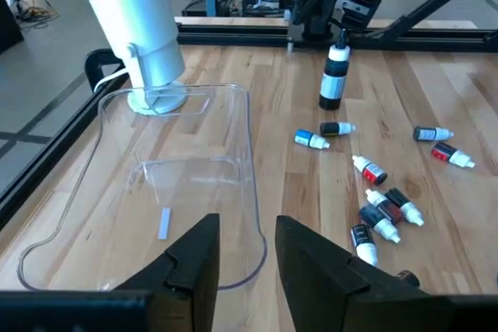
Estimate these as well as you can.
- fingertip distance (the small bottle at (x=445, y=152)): 0.404 m
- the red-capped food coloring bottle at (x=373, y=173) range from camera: 0.378 m
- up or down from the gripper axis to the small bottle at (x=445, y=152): Down
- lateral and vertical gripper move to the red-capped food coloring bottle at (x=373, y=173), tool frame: Right 0.170 m, down 0.070 m
